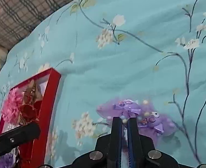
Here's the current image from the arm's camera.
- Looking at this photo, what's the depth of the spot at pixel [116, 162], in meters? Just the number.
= 0.077
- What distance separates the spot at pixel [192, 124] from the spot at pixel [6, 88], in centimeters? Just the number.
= 56.6
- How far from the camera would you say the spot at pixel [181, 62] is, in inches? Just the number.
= 8.0
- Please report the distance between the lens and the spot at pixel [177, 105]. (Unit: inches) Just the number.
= 7.1
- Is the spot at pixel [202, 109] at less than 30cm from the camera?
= yes
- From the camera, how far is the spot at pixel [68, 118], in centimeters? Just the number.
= 28.5
